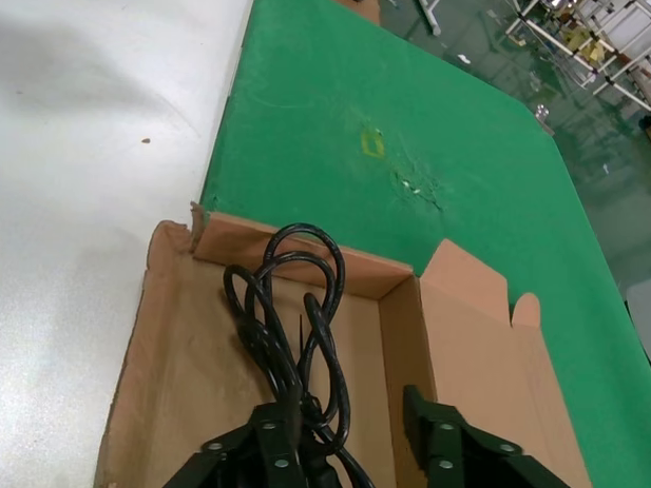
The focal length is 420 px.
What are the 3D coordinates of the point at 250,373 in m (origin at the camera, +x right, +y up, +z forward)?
(-0.053, -0.092, 0.293)

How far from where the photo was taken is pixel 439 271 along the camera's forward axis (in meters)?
0.37

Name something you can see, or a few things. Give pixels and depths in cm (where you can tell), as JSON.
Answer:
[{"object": "cord", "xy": [290, 330]}, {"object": "box floor", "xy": [166, 383], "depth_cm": 26.2}]

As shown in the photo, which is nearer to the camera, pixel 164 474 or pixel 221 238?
pixel 164 474

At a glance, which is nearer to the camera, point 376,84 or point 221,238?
point 221,238

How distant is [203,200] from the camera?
0.35 metres

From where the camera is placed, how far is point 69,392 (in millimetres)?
243

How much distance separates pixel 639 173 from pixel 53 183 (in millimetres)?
4318

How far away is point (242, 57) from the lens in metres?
0.47

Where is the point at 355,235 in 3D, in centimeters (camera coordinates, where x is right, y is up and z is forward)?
(2.9, 0.8, 41.2)

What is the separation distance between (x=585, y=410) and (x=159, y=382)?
43.8 cm

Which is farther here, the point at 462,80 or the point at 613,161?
the point at 613,161

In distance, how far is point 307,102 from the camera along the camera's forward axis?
19.06 inches

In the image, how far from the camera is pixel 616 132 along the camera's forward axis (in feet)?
12.29

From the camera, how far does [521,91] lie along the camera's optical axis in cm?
327.2

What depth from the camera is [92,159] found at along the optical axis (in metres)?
0.33

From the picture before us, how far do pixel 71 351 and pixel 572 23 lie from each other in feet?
16.18

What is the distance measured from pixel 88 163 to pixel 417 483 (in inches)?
13.58
